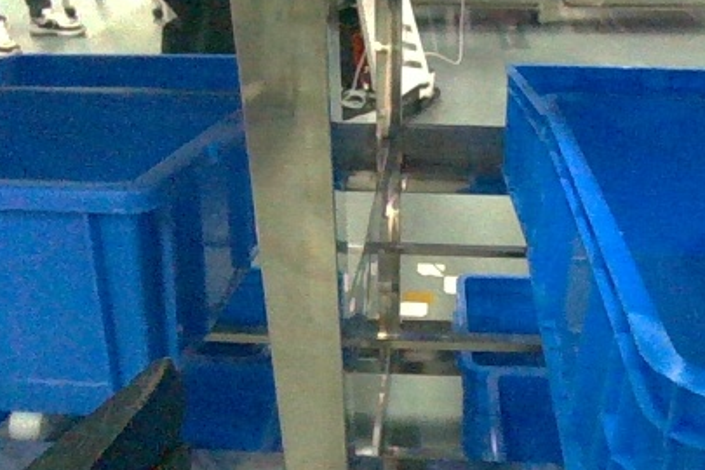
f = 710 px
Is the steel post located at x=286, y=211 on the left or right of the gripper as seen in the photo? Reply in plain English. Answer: It's left for the steel post located at x=286, y=211.
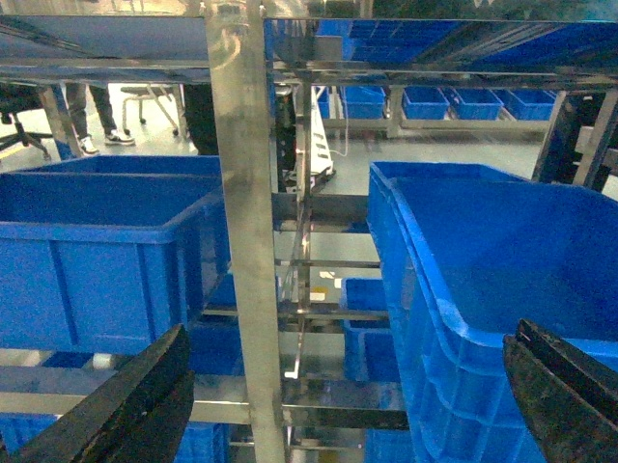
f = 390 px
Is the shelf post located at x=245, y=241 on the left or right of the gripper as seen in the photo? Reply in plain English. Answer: It's left for the shelf post located at x=245, y=241.
